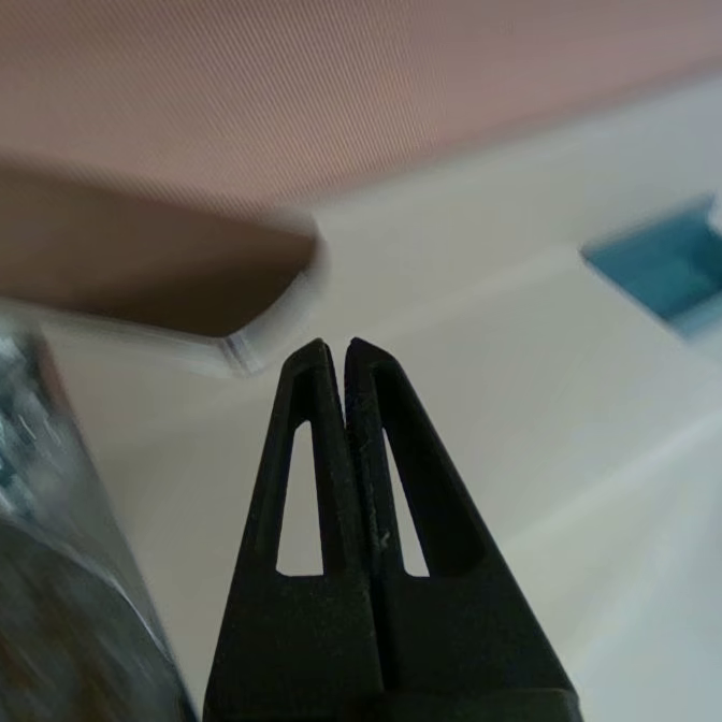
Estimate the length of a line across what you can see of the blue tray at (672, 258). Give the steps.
True span ≈ 6.7 cm
Edges: (646, 225), (720, 319)
Span in pixels = √((720 − 646)² + (319 − 225)²) = 120 px
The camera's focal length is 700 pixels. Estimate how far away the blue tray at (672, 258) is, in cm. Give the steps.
Distance from the camera = focal length × true span / span in pixels = 700 × 6.7 / 120 = 39.1 cm
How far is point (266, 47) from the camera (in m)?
0.244
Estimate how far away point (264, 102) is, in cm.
25.7
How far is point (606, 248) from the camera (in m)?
0.384
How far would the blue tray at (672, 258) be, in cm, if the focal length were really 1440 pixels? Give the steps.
Distance from the camera = focal length × true span / span in pixels = 1440 × 6.7 / 120 = 80.4 cm
